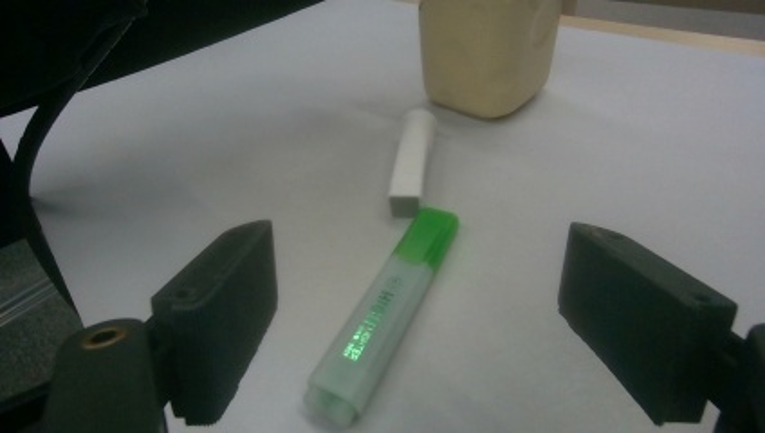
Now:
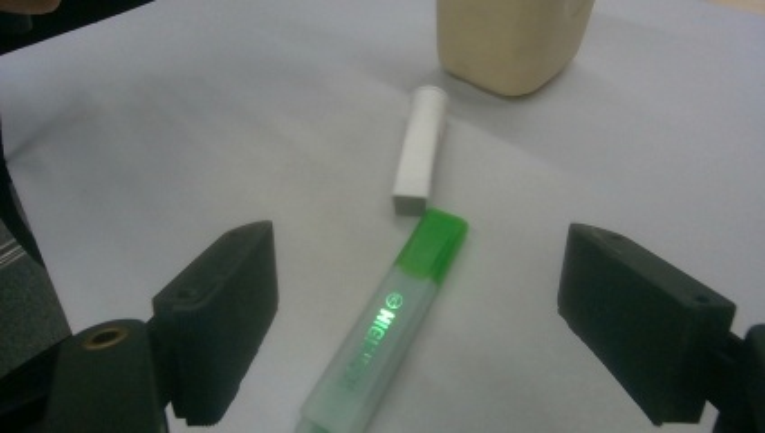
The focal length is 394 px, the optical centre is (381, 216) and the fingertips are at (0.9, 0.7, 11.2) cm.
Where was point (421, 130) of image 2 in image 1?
[413, 142]
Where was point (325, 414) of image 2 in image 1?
[333, 379]
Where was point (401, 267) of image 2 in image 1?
[398, 256]
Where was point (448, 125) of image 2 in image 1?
[436, 141]
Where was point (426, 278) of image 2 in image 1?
[422, 263]
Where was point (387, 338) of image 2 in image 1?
[387, 315]
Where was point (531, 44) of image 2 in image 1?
[504, 69]
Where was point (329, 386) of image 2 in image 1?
[336, 356]
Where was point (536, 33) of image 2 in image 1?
[507, 59]
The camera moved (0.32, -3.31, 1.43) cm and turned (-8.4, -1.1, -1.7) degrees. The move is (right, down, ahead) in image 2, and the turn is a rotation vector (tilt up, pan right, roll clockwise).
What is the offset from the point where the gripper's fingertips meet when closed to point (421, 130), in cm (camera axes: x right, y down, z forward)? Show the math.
In image 1: (413, 142)
Lens distortion: small
Without the rotation = (413, 142) rotated by (8.4, 1.1, 1.7) degrees = (425, 81)
Disparity in y = 81 − 130 = -49 px
Pixels from centre = 81 − 216 = -135 px
Depth = (focal length × move down − pixels from centre × move ahead) ÷ disparity = (394 × (-3.31) − (-135) × 1.43) ÷ (-49) = (-1304.14 − (-193.05)) ÷ (-49) = -1111.09 ÷ (-49) = 22.7 cm
Right of the camera = (x − centre x) × depth ÷ focal length = (421 − 381) × 22.7 ÷ 394 = 2.3 cm
Down from the camera = (y − centre y) × depth ÷ focal length = (130 − 216) × 22.7 ÷ 394 = -5.0 cm
Offset = (right, down, depth) − fingertips = (2.3, -5.0, 22.7) − (0.9, 0.7, 11.2) = (1.4, -5.7, 11.5) cm
Would closing now pinch that exact spot? no
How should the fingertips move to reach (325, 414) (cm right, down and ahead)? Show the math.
In image 1: (333, 379)
Lens distortion: small
Without the rotation = (333, 379) rotated by (8.4, 1.1, 1.7) degrees = (339, 313)
Disparity in y = 313 − 414 = -101 px
Pixels from centre = 313 − 216 = 97 px
Depth = (focal length × move down − pixels from centre × move ahead) ÷ disparity = (394 × (-3.31) − 97 × 1.43) ÷ (-101) = (-1304.14 − 138.71) ÷ (-101) = -1442.85 ÷ (-101) = 14.3 cm
Right of the camera = (x − centre x) × depth ÷ focal length = (325 − 381) × 14.3 ÷ 394 = -2.0 cm
Down from the camera = (y − centre y) × depth ÷ focal length = (414 − 216) × 14.3 ÷ 394 = 7.2 cm
Offset = (right, down, depth) − fingertips = (-2.0, 7.2, 14.3) − (0.9, 0.7, 11.2) = (-2.9, 6.5, 3.1) cm
Would closing now pinch that exact spot? no
